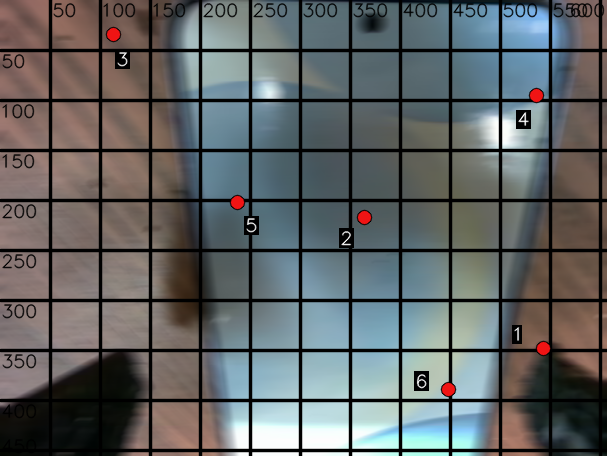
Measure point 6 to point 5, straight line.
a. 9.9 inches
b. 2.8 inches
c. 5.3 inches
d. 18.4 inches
b
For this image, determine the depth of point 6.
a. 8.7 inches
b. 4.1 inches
b
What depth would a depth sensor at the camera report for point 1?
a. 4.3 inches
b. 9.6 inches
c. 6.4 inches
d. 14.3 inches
a
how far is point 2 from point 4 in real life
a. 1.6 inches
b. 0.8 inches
a
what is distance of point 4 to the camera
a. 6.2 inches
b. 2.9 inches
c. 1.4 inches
b
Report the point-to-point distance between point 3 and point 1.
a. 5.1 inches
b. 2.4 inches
a
